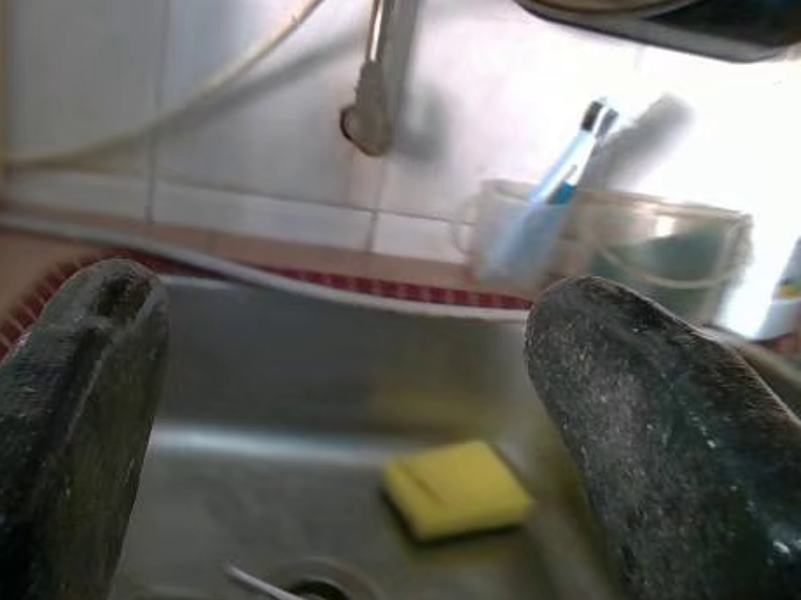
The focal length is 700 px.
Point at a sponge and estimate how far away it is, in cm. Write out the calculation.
Pixel: (455, 488)
Opposite edges: (446, 445), (465, 537)
Span in pixels = sqrt((465 - 446)**2 + (537 - 445)**2) = 94 px
Real span ~ 7.2 cm
Distance from the camera = focal length * real span / span in pixels = 700 * 7.2 / 94 = 53.6 cm
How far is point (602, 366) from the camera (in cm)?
8.4
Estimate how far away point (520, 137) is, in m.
0.584
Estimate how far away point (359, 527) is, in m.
0.516
